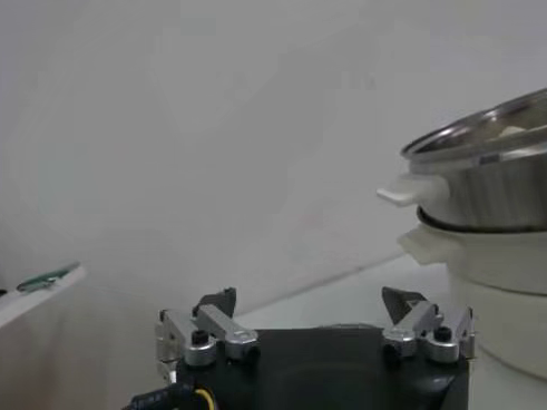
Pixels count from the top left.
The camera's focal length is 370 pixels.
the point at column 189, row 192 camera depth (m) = 0.696
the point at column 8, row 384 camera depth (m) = 0.786
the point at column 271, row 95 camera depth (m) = 0.660
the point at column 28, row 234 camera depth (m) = 0.726
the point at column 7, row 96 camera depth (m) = 0.684
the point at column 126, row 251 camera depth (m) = 0.722
